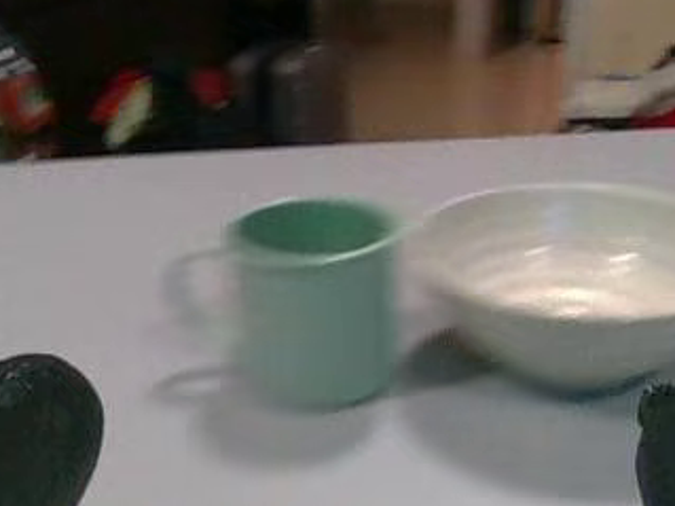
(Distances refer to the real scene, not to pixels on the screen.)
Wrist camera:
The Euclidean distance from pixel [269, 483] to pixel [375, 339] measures 8.1 cm.
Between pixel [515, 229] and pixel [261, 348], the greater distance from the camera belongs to pixel [515, 229].
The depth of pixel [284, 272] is 35.5 cm.
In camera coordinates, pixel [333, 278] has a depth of 35.9 cm.
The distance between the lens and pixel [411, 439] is 36.6 cm.
